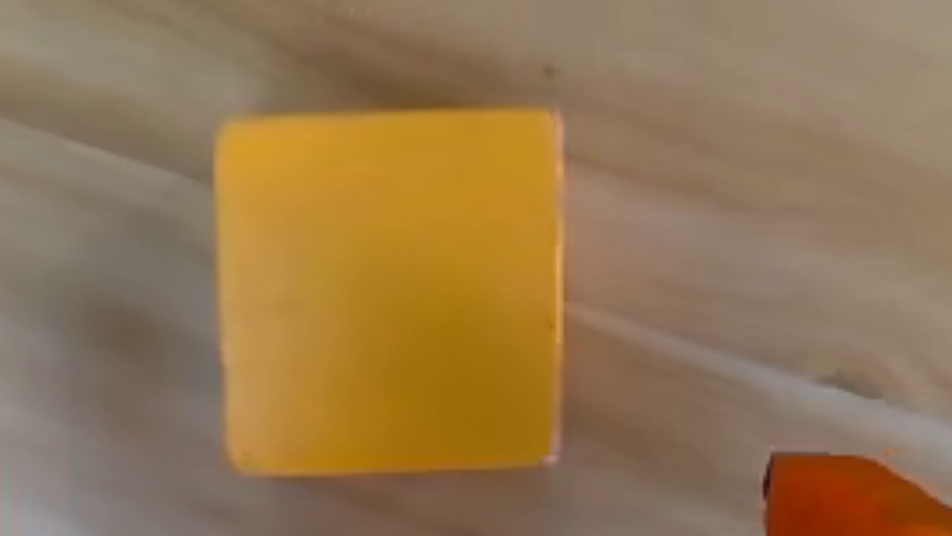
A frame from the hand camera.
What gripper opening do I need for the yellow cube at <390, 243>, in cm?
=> ~3.8 centimeters
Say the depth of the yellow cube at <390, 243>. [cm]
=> ~15.3 centimeters
